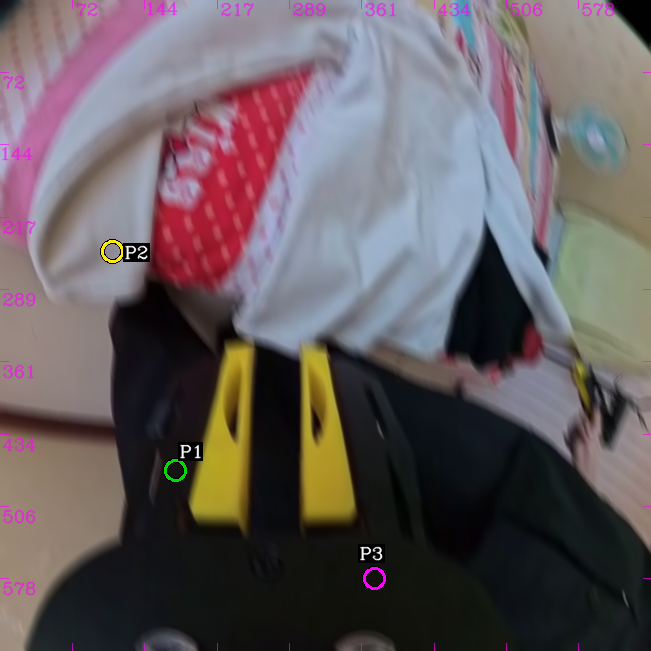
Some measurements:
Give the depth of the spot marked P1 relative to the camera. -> 6.0 cm
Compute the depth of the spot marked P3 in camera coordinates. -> 4.0 cm
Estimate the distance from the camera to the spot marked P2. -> 16.6 cm
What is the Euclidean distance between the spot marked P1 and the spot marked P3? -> 5.8 cm
